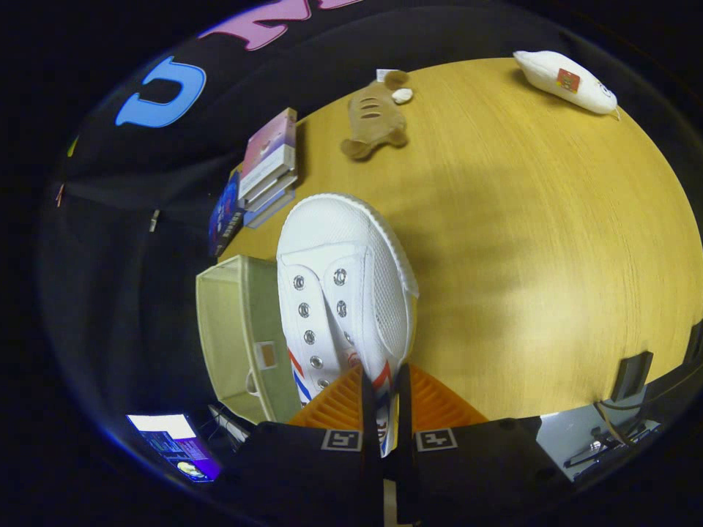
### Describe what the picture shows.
A gripper with orange fingers holds a white sneaker over a wooden table, with a pale green bin, a stack of books or boxes, a brown plush-like item and a white pouch-like object around it.

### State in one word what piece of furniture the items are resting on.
Table

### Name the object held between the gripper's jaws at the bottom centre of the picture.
It is a white shoe with lace eyelets and red and blue stripes.

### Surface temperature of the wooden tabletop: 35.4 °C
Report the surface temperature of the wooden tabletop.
The wooden tabletop's surface temperature is 35.4 °C.

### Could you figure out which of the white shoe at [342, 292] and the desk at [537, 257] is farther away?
the desk

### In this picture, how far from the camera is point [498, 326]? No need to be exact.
around 22 centimeters

